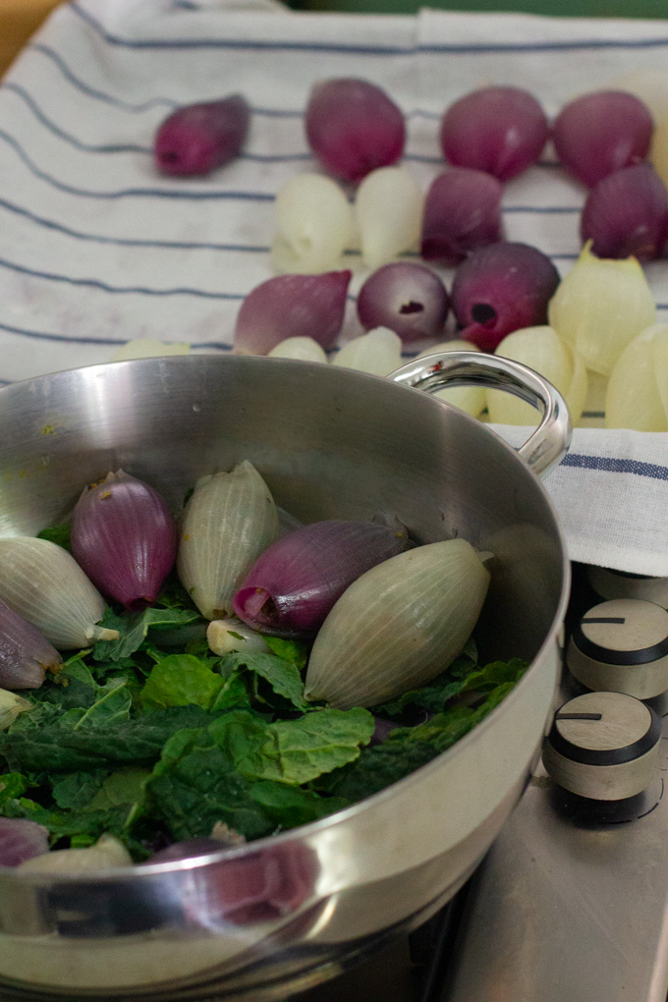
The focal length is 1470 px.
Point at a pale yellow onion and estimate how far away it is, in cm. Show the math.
Position in the image: (397, 625)
Edge pixels: (306, 697), (478, 557)
Size in pixels = √((478 - 306)² + (697 - 557)²) = 222 px
Real size ≈ 6.8 cm
Distance = focal length · real size / size in pixels = 1470 · 6.8 / 222 = 45.0 cm
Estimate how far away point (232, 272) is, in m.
0.732
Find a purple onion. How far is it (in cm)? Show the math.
Position in the image: (310, 573)
Edge pixels: (241, 617), (403, 529)
Size in pixels = √((403 - 241)² + (617 - 529)²) = 184 px
Real size ≈ 5.8 cm
Distance = focal length · real size / size in pixels = 1470 · 5.8 / 184 = 46.3 cm
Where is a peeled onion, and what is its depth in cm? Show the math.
Position in the image: (495, 132)
Edge pixels: (441, 136), (548, 127)
Size in pixels = √((548 - 441)² + (136 - 127)²) = 107 px
Real size ≈ 5.6 cm
Distance = focal length · real size / size in pixels = 1470 · 5.6 / 107 = 76.9 cm
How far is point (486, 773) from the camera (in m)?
0.367
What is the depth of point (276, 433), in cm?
52.2
